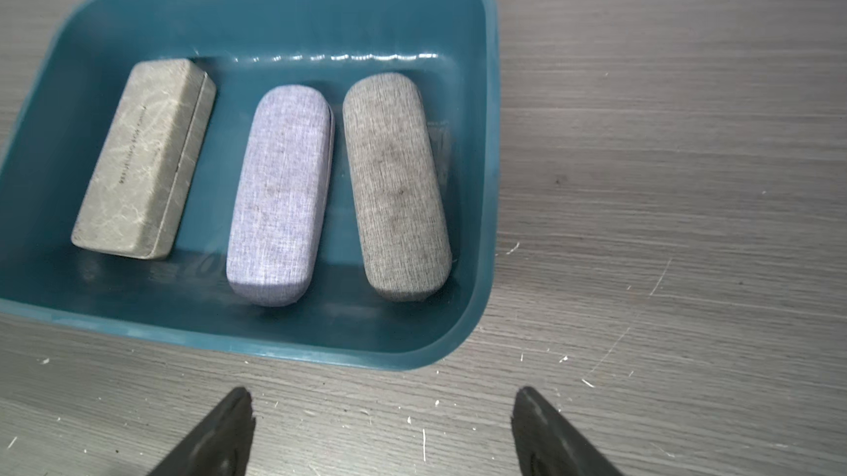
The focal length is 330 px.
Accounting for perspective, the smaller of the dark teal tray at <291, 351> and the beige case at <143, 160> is the beige case.
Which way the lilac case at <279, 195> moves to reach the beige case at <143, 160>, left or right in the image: left.
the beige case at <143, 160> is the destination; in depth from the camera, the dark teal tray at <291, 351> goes farther
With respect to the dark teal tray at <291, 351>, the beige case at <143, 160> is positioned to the left in the frame.
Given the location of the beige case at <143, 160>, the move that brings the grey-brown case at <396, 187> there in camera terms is 7 inches left, 1 inch up and 1 inch forward.
